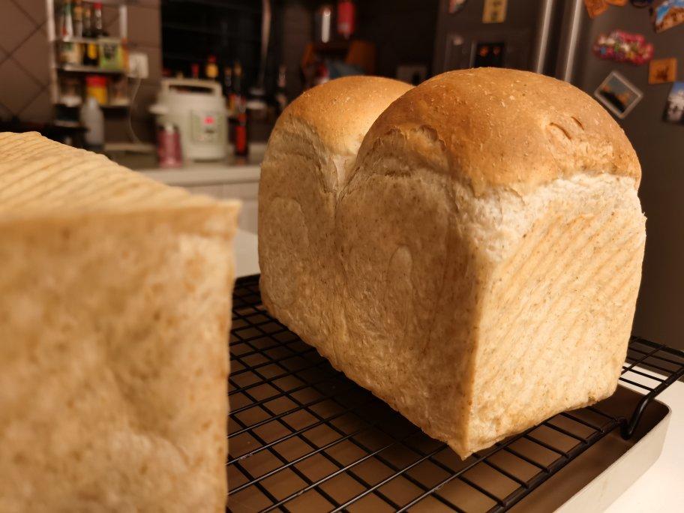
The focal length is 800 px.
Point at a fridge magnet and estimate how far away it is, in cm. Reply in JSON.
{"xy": [623, 47], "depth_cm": 130.5}
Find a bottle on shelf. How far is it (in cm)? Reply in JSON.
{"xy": [239, 113], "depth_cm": 202.7}
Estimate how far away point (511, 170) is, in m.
0.78
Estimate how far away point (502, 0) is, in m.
1.43
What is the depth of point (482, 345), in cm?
80.1
